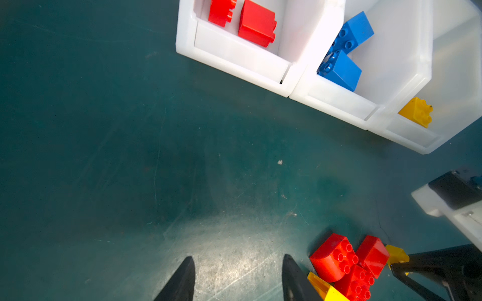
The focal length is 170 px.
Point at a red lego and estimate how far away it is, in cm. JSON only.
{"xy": [256, 22], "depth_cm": 19.0}
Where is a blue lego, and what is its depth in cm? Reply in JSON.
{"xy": [339, 69], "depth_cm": 19.6}
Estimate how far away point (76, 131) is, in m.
0.146
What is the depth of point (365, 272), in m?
0.206
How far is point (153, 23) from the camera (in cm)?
17.3
